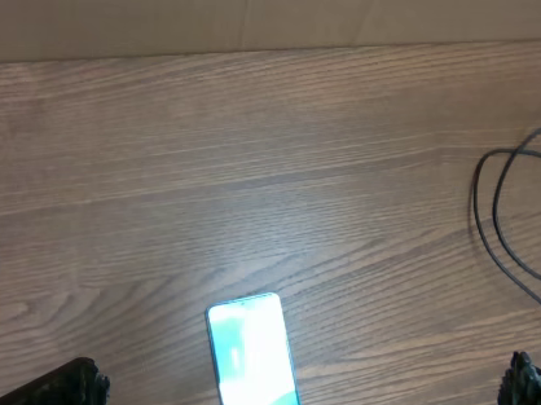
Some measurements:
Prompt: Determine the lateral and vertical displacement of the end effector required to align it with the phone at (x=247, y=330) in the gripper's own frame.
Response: 6.1 cm left; 20.6 cm down.

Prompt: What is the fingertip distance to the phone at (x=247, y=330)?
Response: 34.7 cm.

